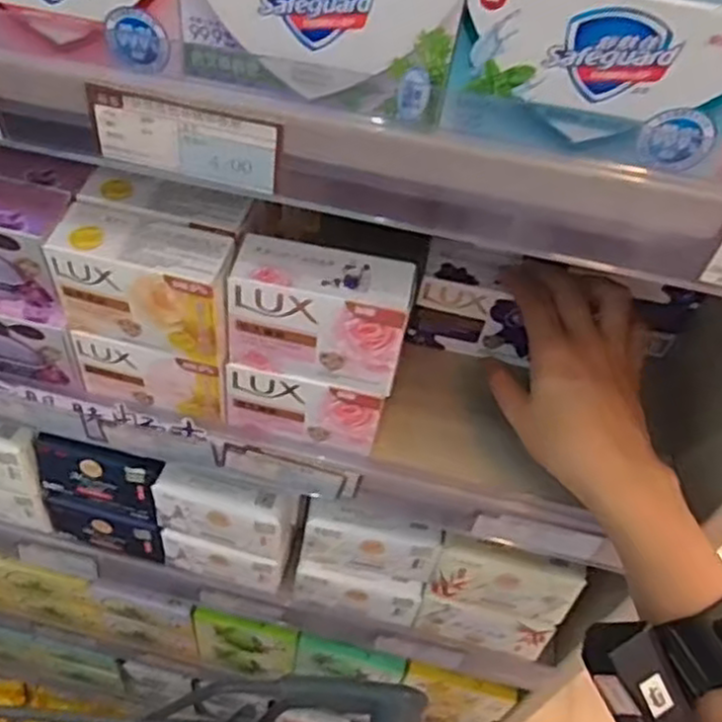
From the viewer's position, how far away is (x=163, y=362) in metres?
0.41

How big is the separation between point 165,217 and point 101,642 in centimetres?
62.1

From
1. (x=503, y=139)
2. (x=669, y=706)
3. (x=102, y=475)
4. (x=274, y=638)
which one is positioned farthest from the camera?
(x=274, y=638)

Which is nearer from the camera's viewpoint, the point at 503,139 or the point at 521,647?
the point at 503,139

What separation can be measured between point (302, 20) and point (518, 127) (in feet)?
0.28

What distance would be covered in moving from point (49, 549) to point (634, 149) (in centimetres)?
56.8

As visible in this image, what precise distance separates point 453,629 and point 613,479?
0.872 ft

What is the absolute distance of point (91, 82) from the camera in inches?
11.03

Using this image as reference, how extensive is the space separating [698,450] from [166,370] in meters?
0.32

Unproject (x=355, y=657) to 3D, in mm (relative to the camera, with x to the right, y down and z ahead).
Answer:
(-9, 288, 703)

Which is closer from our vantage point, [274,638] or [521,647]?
[521,647]

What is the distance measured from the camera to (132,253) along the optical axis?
354 mm

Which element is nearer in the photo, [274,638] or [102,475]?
[102,475]

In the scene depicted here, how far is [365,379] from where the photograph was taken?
0.39 metres

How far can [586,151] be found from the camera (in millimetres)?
276

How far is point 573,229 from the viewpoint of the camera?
11.94 inches

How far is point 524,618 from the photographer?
0.56m

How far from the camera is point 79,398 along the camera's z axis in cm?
44.6

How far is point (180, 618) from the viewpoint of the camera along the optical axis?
0.71 meters

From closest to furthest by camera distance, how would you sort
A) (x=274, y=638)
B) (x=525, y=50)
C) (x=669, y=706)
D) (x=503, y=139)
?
(x=525, y=50) < (x=503, y=139) < (x=669, y=706) < (x=274, y=638)

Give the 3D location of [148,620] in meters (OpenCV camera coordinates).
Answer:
(-0.221, 0.267, 0.728)

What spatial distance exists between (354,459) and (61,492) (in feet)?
0.91

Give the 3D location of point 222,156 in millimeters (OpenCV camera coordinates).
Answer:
(-57, -82, 294)
